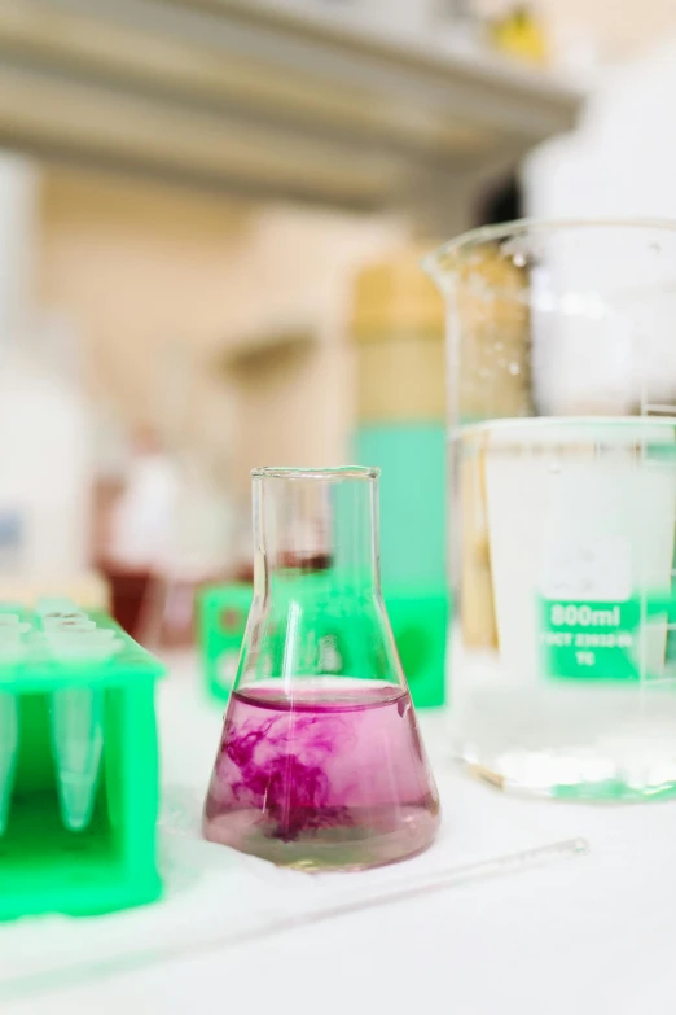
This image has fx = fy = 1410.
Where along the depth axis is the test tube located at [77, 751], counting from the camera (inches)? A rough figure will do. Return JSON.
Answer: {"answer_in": 14}
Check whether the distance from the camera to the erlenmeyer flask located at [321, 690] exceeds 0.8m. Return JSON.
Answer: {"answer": false}
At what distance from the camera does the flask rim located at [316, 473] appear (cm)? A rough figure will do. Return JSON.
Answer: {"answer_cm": 36}
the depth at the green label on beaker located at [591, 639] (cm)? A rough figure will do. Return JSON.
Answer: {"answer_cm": 40}
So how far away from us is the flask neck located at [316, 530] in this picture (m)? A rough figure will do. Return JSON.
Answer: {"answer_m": 0.39}
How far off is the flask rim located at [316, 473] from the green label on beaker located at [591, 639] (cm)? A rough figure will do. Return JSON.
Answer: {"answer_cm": 10}
